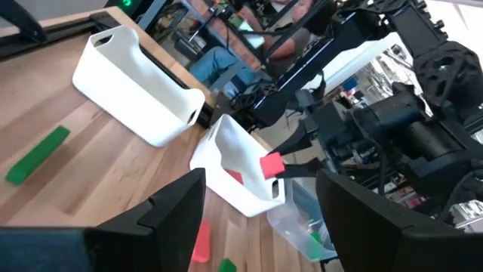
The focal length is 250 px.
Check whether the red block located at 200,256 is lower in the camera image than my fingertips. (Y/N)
Y
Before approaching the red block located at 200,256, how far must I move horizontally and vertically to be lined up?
0.073 meters left, then 0.226 meters down
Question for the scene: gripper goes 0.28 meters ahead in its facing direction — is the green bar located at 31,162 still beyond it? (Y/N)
N
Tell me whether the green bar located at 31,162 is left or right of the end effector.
Left
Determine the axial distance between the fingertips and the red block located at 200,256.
Roughly 0.176 meters
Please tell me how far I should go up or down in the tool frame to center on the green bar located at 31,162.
0.055 meters down
